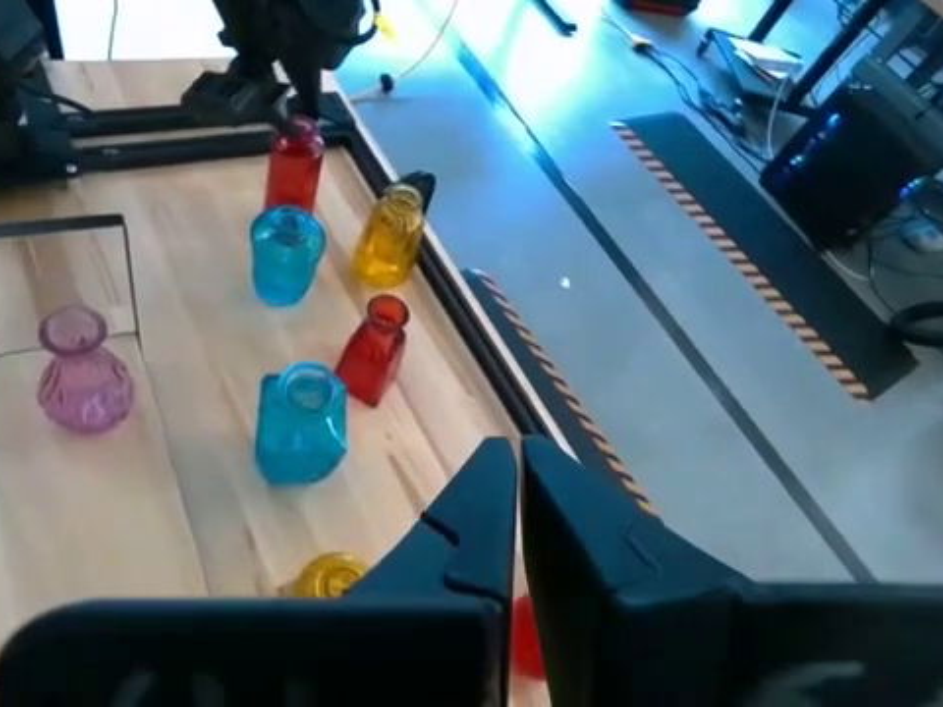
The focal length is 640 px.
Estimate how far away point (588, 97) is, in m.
2.79
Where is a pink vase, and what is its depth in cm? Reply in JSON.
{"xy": [83, 385], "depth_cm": 42.1}
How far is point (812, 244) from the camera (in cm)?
268.6
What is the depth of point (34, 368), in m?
0.49
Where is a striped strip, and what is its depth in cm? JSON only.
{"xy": [682, 195], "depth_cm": 258.9}
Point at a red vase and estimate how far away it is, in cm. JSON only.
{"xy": [368, 366], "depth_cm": 57.6}
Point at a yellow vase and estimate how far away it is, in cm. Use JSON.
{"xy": [389, 244], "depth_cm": 65.5}
